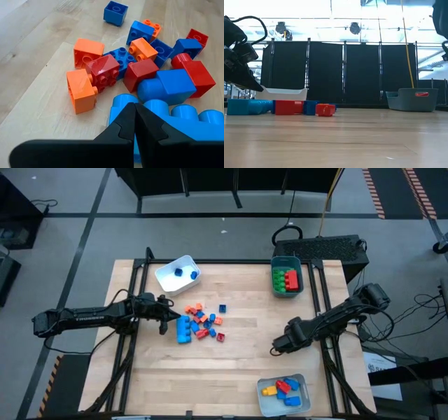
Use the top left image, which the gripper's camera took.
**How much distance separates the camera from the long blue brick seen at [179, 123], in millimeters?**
Roughly 132mm from the viewpoint.

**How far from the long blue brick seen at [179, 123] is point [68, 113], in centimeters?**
Somewhere around 11cm.

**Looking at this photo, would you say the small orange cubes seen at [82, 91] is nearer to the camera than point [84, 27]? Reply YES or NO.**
YES

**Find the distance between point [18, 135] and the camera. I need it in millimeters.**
136mm from the camera.

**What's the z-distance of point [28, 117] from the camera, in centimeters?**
Approximately 15cm.

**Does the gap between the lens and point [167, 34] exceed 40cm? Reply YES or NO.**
NO

